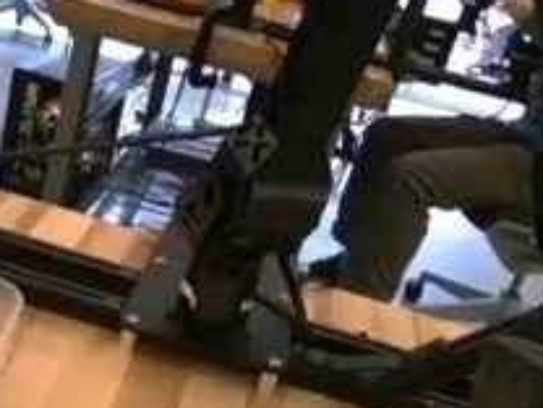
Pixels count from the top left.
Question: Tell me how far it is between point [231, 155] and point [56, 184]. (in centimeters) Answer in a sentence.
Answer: The straight-line distance between point [231, 155] and point [56, 184] is 155.3 cm.

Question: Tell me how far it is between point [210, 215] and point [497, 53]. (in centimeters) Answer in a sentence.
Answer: The straight-line distance between point [210, 215] and point [497, 53] is 171.8 cm.

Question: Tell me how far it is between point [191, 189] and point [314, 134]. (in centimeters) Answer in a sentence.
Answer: The straight-line distance between point [191, 189] and point [314, 134] is 10.9 cm.

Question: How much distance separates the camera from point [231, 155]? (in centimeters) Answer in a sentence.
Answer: The estimated depth of point [231, 155] from the camera is 58.6 cm.

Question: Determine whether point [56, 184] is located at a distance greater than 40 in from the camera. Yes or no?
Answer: yes

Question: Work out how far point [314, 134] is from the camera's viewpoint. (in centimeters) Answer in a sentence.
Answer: Seen from the camera, point [314, 134] lies at a depth of 56.9 cm.

